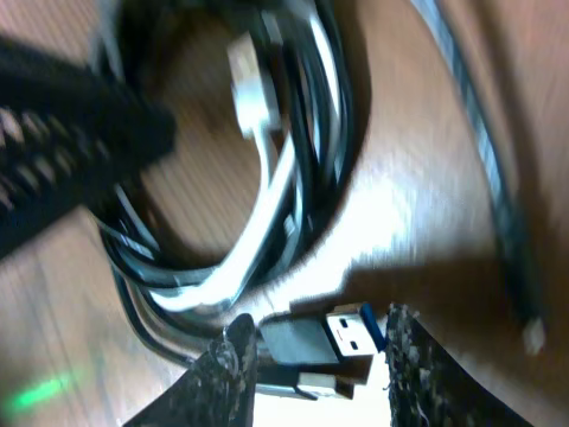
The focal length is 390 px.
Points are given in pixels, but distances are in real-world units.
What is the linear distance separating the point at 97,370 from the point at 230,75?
0.500 ft

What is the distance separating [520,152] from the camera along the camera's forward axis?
8.1cm

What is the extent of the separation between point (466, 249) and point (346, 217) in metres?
0.033

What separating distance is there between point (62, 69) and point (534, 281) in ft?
0.424

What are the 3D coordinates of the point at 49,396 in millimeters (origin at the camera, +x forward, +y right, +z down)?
(220, -129, 101)

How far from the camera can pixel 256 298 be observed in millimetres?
129

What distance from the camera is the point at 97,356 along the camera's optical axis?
0.187 m

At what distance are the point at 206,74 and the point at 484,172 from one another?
0.094m

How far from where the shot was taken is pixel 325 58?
0.334 feet

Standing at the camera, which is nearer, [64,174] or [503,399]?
[503,399]

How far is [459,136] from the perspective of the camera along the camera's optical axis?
0.088m

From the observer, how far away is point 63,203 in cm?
10.9

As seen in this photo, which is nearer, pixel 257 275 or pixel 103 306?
pixel 257 275

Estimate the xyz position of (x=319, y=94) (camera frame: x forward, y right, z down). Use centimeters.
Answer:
(10.4, 1.0, -3.2)

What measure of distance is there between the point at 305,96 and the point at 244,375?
72 millimetres

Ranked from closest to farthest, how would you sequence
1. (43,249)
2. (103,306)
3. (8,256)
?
1. (8,256)
2. (103,306)
3. (43,249)

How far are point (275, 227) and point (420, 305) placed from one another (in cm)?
4.5

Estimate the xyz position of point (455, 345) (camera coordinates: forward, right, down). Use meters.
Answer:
(0.093, 0.043, 0.033)

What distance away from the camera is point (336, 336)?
0.099m

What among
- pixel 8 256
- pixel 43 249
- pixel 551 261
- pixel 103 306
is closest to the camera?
pixel 551 261

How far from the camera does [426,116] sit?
0.303ft

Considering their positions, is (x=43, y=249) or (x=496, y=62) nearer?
(x=496, y=62)

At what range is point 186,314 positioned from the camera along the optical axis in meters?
0.148
